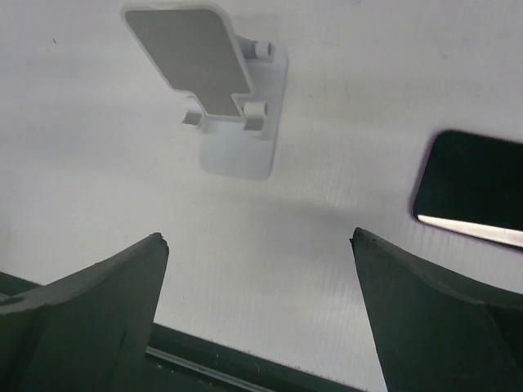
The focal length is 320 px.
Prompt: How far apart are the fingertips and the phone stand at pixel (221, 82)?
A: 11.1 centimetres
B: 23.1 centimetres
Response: A

